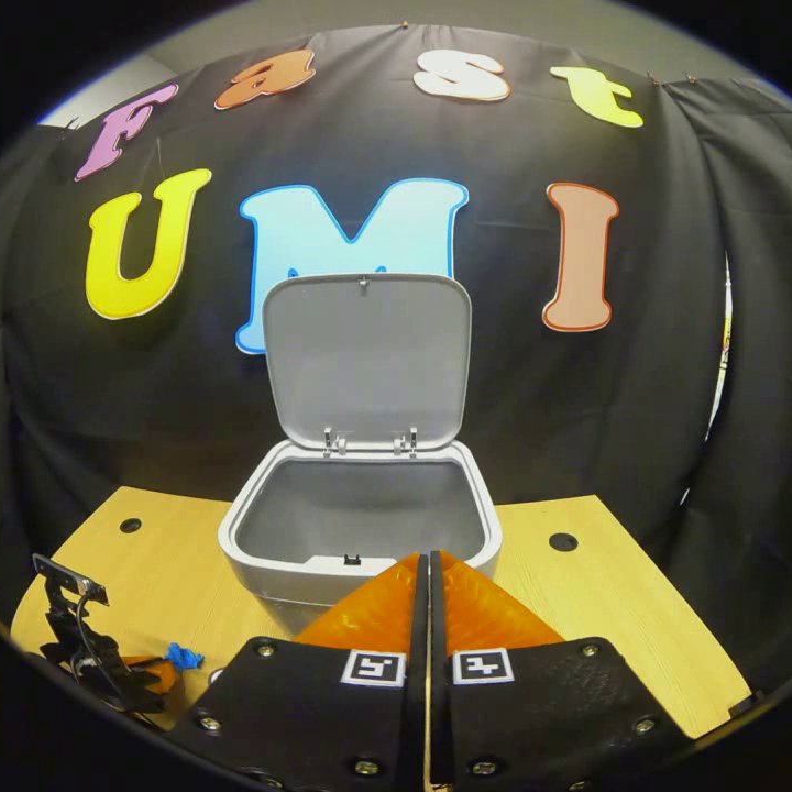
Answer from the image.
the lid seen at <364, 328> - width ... 15.9 cm
